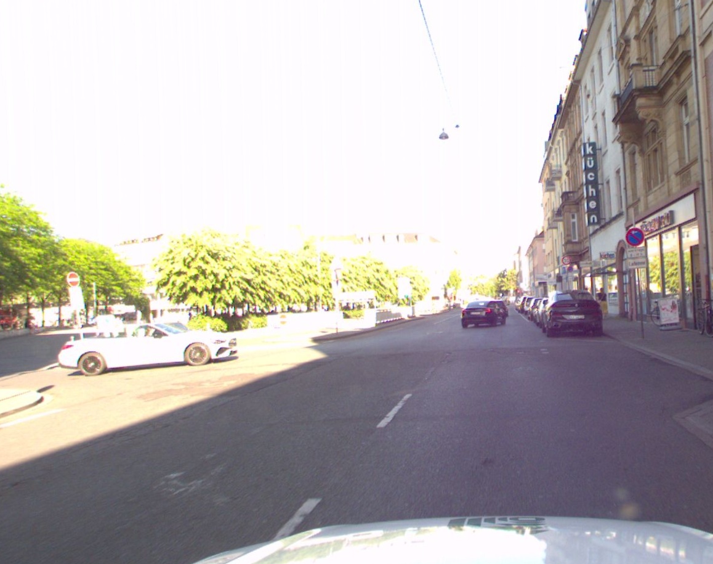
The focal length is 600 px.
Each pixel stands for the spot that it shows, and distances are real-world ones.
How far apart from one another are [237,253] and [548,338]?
3063 cm

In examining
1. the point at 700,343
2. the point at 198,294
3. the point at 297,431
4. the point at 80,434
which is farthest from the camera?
the point at 198,294

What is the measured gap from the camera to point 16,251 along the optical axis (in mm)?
54151

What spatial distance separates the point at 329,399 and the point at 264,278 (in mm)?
42826

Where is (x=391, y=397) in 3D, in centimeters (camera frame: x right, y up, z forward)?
(62, -178, 941)

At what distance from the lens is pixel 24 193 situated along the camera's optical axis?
64.2 m

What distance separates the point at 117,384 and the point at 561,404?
39.5 feet

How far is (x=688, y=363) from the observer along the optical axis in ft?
35.6

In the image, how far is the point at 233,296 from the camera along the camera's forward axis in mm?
42180

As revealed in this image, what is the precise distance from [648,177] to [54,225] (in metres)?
59.3

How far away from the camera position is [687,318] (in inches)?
731

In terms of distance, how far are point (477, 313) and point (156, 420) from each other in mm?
22340

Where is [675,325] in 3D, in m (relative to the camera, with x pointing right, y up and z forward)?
(11.57, -1.54, 19.76)

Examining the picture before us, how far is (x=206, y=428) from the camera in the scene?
335 inches

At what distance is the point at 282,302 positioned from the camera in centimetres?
5833

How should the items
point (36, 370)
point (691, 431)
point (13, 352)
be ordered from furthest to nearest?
point (13, 352) > point (36, 370) > point (691, 431)

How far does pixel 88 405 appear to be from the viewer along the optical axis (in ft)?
42.2

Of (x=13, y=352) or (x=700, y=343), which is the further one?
(x=13, y=352)

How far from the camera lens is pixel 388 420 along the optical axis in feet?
25.3

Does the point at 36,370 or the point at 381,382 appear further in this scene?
the point at 36,370

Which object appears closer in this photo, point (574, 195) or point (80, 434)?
point (80, 434)

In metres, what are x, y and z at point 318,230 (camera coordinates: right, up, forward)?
(-3.30, 5.10, 63.45)

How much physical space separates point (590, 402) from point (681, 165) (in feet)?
46.8
